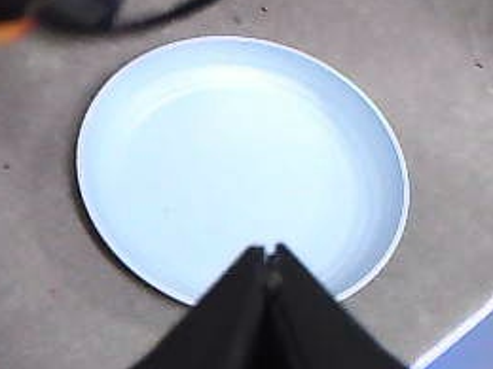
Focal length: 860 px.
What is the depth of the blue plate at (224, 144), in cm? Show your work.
Real span ≈ 19.8 cm
Opposite edges: (78, 172), (404, 164)
Apparent span = √((404 − 78)² + (172 − 164)²) = 326 px
Distance from the camera = focal length × real span / apparent span = 860 × 19.8 / 326 = 52.2 cm
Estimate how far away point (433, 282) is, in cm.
50.3
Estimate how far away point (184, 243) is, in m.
0.484
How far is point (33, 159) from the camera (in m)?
0.504
